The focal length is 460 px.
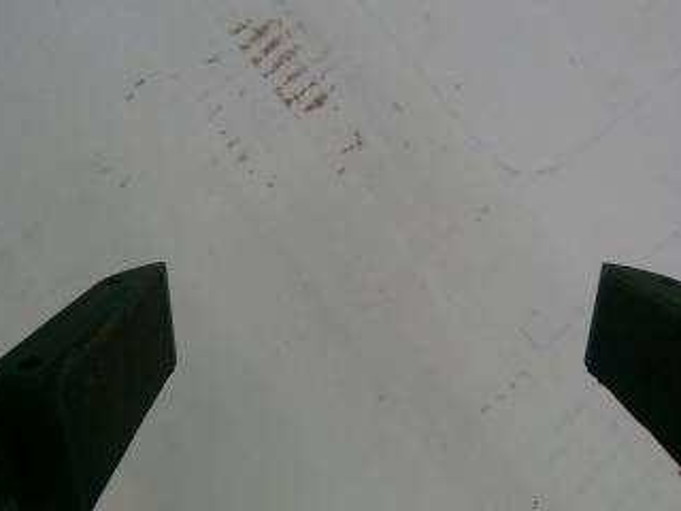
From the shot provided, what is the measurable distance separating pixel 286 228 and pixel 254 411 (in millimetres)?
101

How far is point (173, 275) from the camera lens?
0.838 ft

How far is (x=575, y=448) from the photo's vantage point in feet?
0.830

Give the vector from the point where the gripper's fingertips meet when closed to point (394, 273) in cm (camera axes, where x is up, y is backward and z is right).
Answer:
(-0.4, -14.8, 2.3)

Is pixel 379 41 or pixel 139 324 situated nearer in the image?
pixel 139 324

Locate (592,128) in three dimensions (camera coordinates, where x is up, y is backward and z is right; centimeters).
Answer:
(7.6, -27.9, 15.2)

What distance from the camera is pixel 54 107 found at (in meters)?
0.264

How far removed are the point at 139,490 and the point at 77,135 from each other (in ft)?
0.654

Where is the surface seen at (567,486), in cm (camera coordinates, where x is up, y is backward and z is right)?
(-12.5, -25.0, 12.2)

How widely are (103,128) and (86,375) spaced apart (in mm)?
242

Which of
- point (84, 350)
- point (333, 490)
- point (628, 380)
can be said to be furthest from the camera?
point (333, 490)

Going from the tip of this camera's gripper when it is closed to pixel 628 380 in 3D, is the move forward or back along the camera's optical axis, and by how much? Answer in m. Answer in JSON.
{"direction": "back", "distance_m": 0.025}

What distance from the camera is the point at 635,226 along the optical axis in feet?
0.891

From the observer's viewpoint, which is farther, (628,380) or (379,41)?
(379,41)

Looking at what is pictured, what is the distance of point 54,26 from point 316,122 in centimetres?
16.6

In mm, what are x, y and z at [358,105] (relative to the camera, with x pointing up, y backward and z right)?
(89, -273, 11)

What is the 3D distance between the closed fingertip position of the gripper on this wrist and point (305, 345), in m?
0.150

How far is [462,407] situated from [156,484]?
0.552 ft

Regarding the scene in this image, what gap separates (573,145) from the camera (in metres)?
0.276

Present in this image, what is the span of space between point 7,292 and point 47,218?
1.80 inches

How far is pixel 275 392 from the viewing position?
0.249 m

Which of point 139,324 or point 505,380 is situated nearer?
point 139,324

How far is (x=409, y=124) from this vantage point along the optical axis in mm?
273

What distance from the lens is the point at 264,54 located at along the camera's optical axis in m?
0.275

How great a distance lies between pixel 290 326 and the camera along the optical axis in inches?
10.02

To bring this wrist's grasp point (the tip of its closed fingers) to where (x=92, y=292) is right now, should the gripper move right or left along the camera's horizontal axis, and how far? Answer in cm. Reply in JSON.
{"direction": "left", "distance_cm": 5.1}

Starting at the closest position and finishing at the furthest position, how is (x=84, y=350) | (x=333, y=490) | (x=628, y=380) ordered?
(x=84, y=350), (x=628, y=380), (x=333, y=490)
